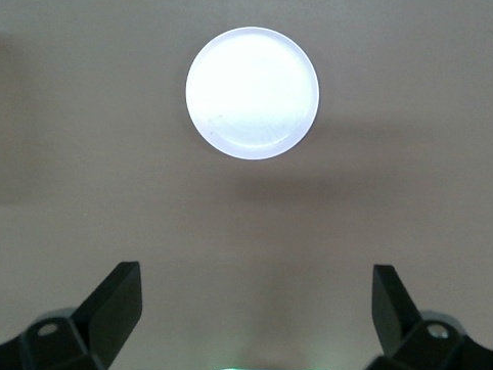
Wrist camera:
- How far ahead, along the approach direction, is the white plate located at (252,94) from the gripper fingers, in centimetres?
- 40.6 centimetres
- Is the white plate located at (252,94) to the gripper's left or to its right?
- left
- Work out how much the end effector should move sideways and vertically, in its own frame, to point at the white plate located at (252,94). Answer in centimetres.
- left by 3.4 centimetres / up by 6.4 centimetres
